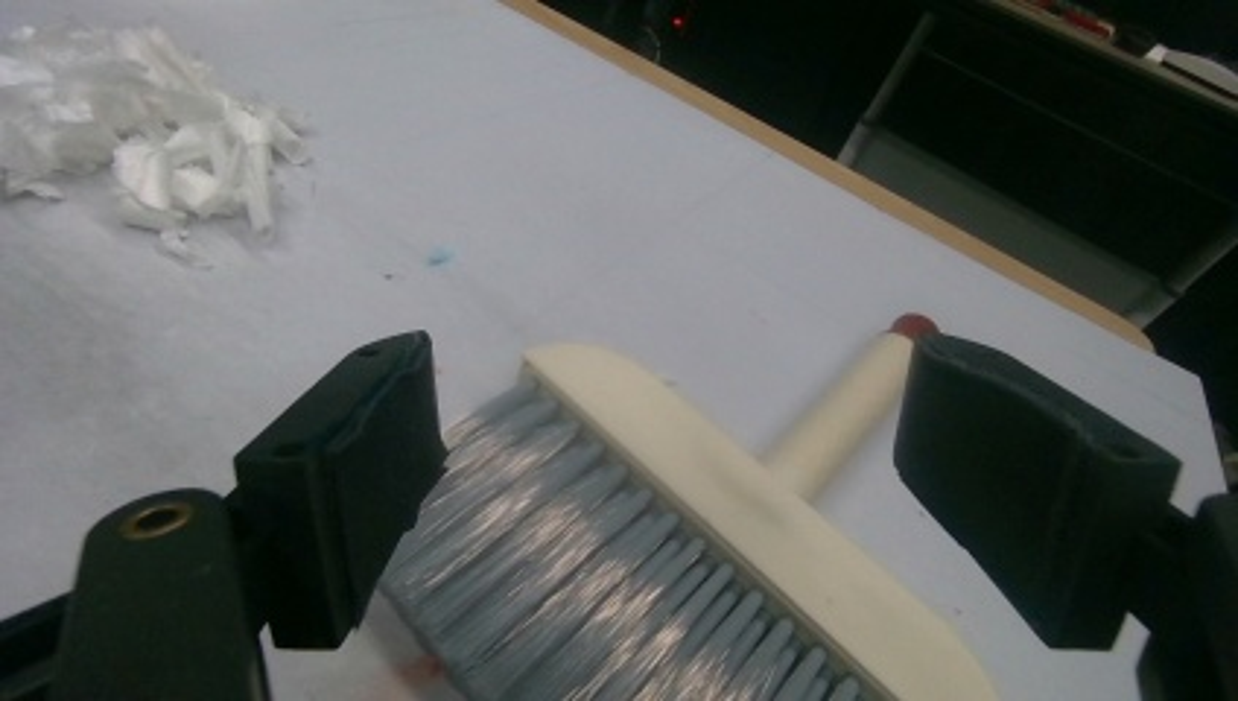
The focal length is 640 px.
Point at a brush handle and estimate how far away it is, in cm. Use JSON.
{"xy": [821, 439], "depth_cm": 22.7}
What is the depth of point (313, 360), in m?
0.20
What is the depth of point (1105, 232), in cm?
139.8
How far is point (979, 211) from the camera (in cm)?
151.9
